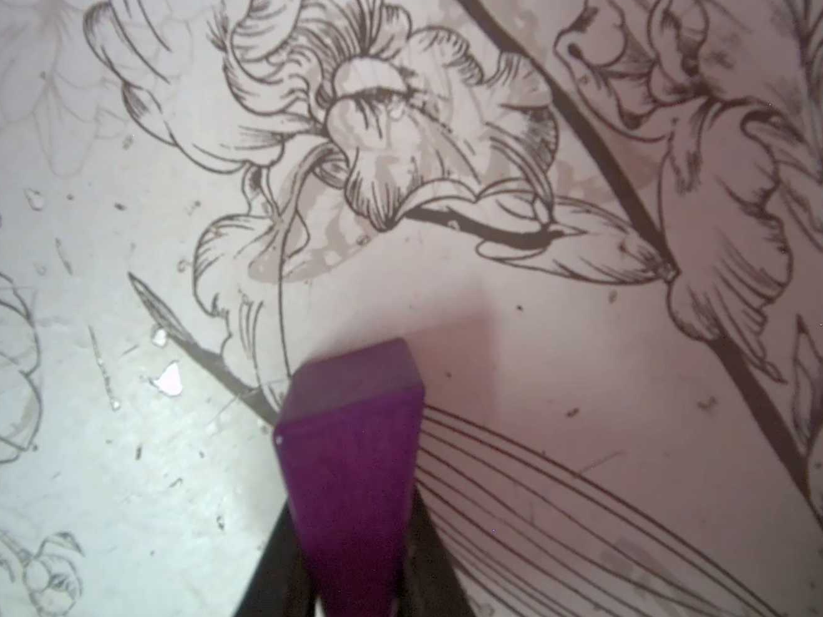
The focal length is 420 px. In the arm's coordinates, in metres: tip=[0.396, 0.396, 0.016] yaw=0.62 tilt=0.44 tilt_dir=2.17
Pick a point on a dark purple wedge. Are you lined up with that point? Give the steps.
Dark purple wedge: at (352, 473)
Spot straight below the gripper: (355, 497)
Offset right in the picture ≈ -0.001 m
Offset up in the picture ≈ 0.018 m
Picture right, in the arm's axes = (cos(yaw), sin(yaw)) = (cos(0.62), sin(0.62)) = (0.814, 0.581)
Picture up, in the arm's axes = (-sin(yaw), cos(yaw)) = (-0.581, 0.814)
Move = offset right * picture right + offset up * picture up = -0.001 * (0.814, 0.581) + 0.018 * (-0.581, 0.814) = (-0.011, 0.014) m
Goal = tip + move = (0.396, 0.396) + (-0.011, 0.014) = (0.385, 0.410) m
Distance to move = sqrt((-0.011)^2 + 0.014^2) = 0.018 m
Lined up (within 0.02 m)? 0.018 < 0.02, so yes
